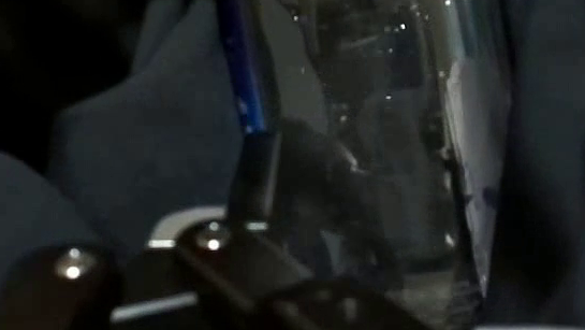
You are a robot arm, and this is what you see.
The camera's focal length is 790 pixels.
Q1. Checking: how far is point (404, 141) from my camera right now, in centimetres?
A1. 16.6 centimetres.

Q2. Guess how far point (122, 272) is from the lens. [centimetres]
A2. 11.8 centimetres.

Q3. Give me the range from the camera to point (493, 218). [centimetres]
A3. 16.4 centimetres.

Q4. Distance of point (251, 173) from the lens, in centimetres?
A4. 13.8 centimetres.

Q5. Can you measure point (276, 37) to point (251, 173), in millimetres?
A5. 41 millimetres.

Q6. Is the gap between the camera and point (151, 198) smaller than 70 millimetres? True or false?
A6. False.

